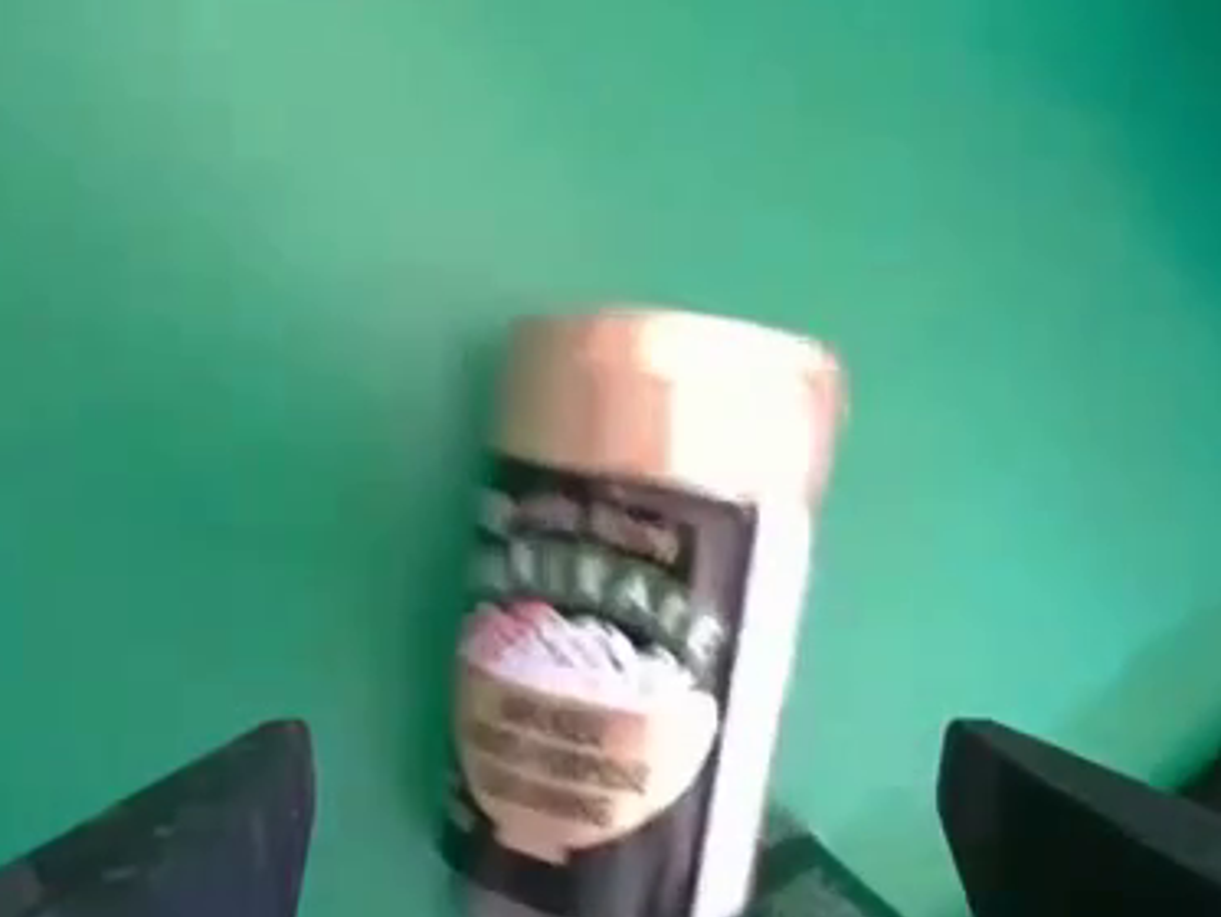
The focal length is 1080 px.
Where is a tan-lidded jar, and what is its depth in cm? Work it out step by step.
Position in the image: (672, 407)
Edges: (465, 625), (784, 686)
Size in pixels = sqrt((784 - 465)**2 + (686 - 625)**2) = 325 px
Real size ~ 5.2 cm
Distance from the camera = focal length * real size / size in pixels = 1080 * 5.2 / 325 = 17.3 cm
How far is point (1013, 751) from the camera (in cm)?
10.2
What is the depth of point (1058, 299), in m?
0.23
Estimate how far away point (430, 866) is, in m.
0.22
